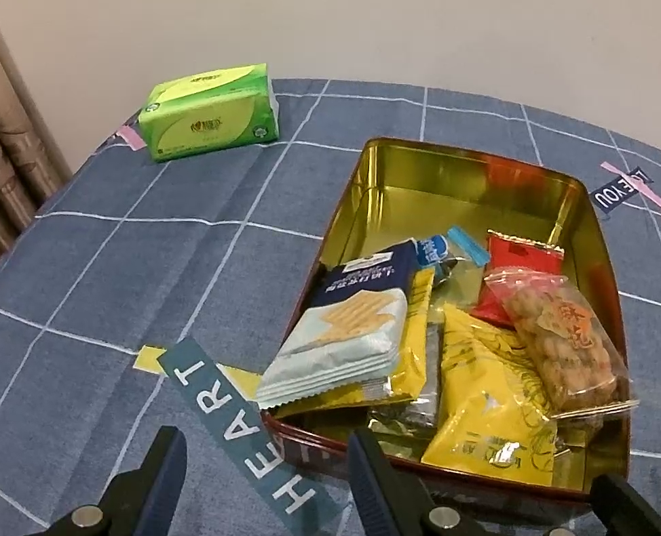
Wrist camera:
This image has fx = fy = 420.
closer one? the tin at (463, 169) / pixel (572, 340)
A. pixel (572, 340)
B. the tin at (463, 169)
A

Could you check if pixel (513, 435) is closer to the camera than 20 cm?
A. Yes
B. No
A

Estimate the distance between the camera and the leaning packet at (341, 332).
A. 10 cm
B. 29 cm
C. 17 cm
C

Let me know the depth of pixel (77, 471).
A. 40 cm
B. 18 cm
B

Of pixel (256, 297) and pixel (379, 267), which lies nearer to the camera?
A. pixel (256, 297)
B. pixel (379, 267)
B

Order pixel (349, 153) and pixel (258, 394) by distance to the camera: which is closest?
A. pixel (349, 153)
B. pixel (258, 394)
B

